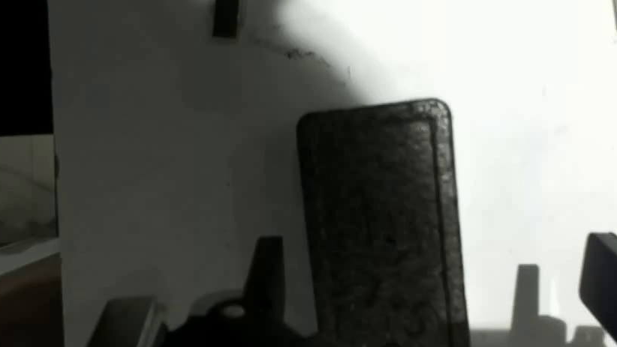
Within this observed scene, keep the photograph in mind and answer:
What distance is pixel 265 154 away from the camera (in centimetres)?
21.0

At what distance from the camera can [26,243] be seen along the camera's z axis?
114.8 centimetres

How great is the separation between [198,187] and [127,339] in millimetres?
116

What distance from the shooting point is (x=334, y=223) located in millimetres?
189

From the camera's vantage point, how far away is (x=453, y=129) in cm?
19.7

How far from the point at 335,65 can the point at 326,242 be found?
0.07 m

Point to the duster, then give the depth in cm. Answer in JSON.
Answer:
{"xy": [379, 206], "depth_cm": 18.6}

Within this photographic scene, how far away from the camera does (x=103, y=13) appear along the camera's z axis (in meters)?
0.22

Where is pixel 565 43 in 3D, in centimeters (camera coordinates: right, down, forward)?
(9.0, -4.6, 19.0)

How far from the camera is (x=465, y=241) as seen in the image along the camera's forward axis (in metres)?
0.20

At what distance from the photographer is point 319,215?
190 mm

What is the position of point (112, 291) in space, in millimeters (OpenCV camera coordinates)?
(-78, 47, 223)

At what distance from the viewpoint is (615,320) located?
0.448 feet

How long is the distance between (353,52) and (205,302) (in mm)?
111

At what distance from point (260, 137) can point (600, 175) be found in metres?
0.12
